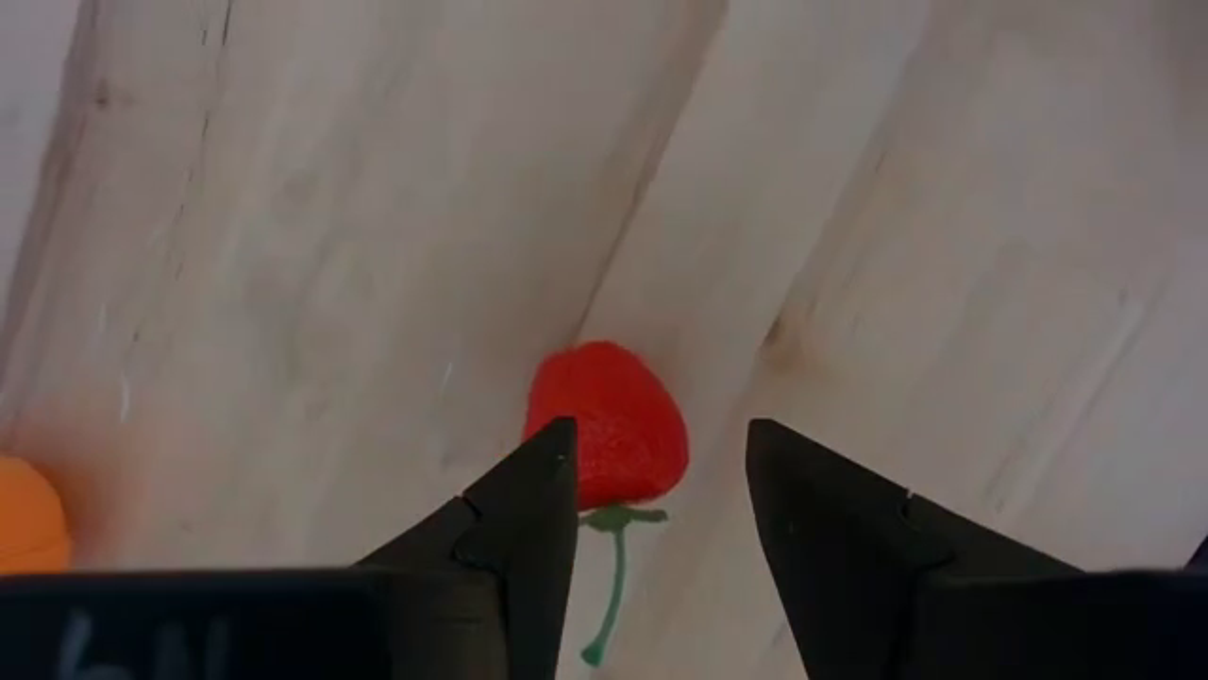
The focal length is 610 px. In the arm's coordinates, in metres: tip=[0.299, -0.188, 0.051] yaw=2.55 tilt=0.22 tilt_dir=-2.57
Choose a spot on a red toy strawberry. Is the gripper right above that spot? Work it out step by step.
Red toy strawberry: pixel (597, 386)
Going straight down, the gripper lands at: (639, 406)
Error right in the picture ~ -0.010 m
Error up in the picture ~ 0.004 m
Picture right, in the arm's axes = (cos(yaw), sin(yaw)) = (cos(2.55), sin(2.55)) = (-0.830, 0.558)
Picture up, in the arm's axes = (-sin(yaw), cos(yaw)) = (-0.558, -0.830)
Move = error right * picture right + error up * picture up = -0.010 * (-0.830, 0.558) + 0.004 * (-0.558, -0.830) = (0.006, -0.009) m
Target = tip + move = (0.299, -0.188) + (0.006, -0.009) = (0.305, -0.197) m
Distance to move = sqrt(0.006**2 + (-0.009)**2) = 0.011 m
Lined up (within 0.02 m)? 0.011 < 0.02, so yes
